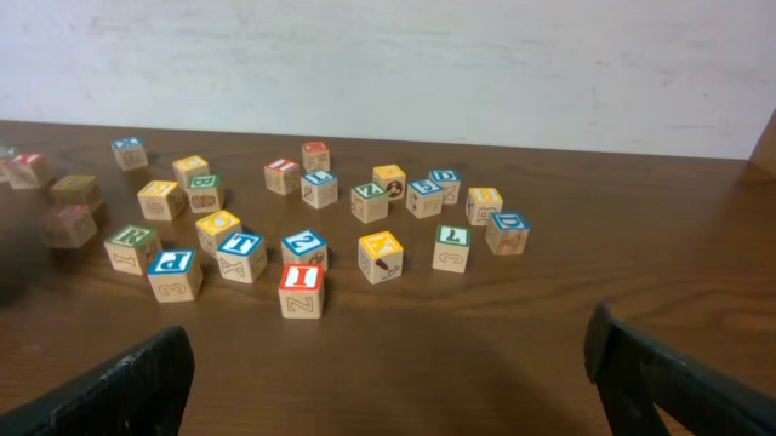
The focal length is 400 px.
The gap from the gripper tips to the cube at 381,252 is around 0.234 meters.
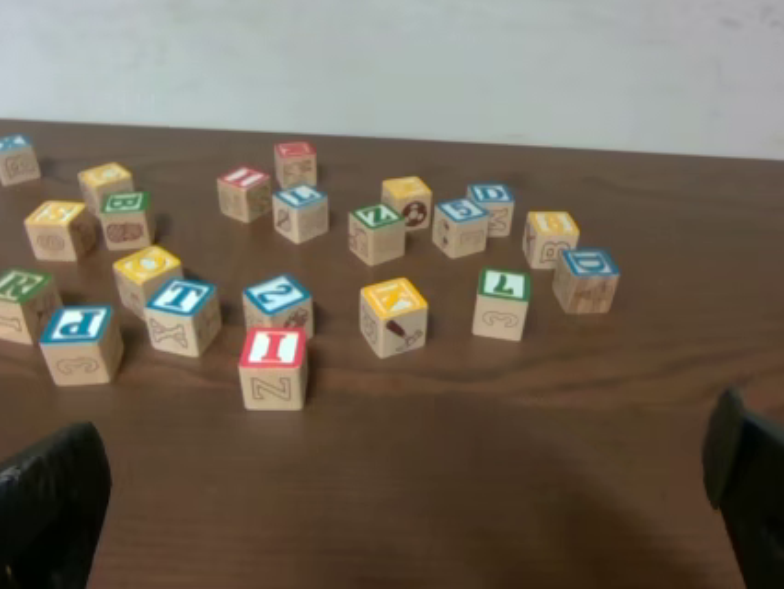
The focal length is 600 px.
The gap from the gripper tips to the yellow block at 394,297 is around 0.243 meters.
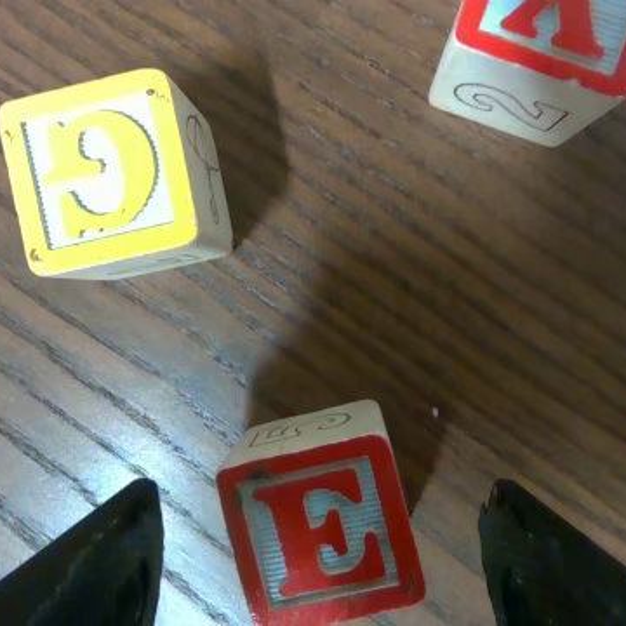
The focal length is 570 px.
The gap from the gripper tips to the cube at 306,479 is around 0.007 meters.
